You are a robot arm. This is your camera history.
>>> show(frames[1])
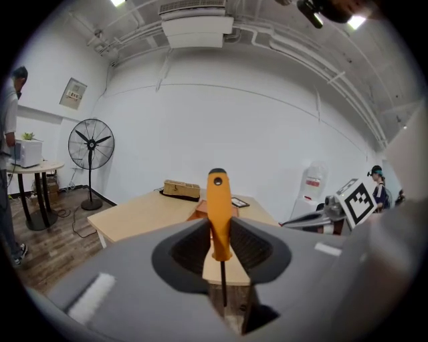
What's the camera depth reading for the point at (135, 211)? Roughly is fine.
436mm
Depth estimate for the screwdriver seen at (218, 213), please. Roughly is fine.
108mm
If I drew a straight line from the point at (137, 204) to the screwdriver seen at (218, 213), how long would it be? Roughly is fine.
634mm
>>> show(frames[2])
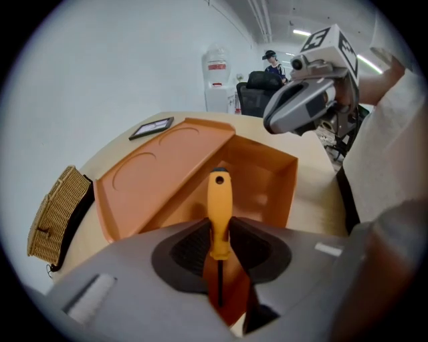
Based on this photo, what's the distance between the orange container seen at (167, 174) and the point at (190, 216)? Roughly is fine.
74mm
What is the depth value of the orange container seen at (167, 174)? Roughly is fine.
128mm
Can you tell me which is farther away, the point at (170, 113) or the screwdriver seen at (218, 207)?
the point at (170, 113)
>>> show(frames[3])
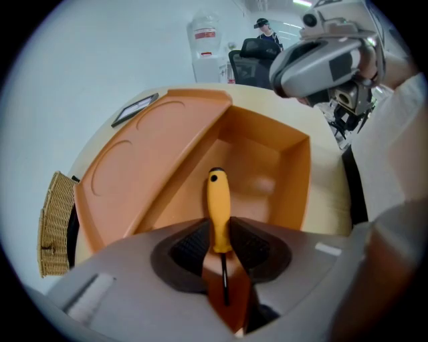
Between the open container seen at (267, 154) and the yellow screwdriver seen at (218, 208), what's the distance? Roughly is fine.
119mm
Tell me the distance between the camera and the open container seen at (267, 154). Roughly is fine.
156mm
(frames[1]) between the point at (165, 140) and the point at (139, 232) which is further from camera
the point at (165, 140)
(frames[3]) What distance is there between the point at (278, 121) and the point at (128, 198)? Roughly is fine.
197mm
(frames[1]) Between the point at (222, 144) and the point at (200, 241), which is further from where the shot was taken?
the point at (222, 144)
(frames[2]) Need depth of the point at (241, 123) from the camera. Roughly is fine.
384mm
